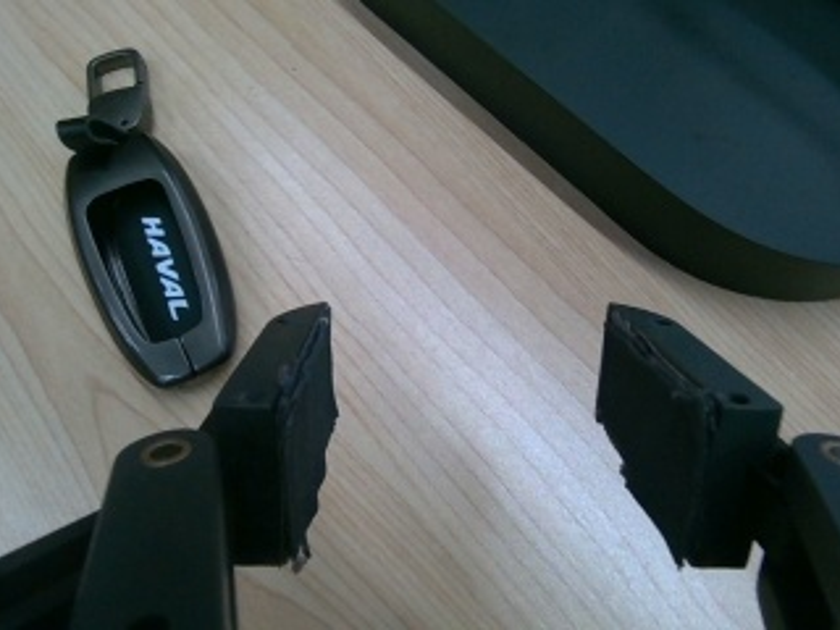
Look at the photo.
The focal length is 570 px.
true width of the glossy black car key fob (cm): 4
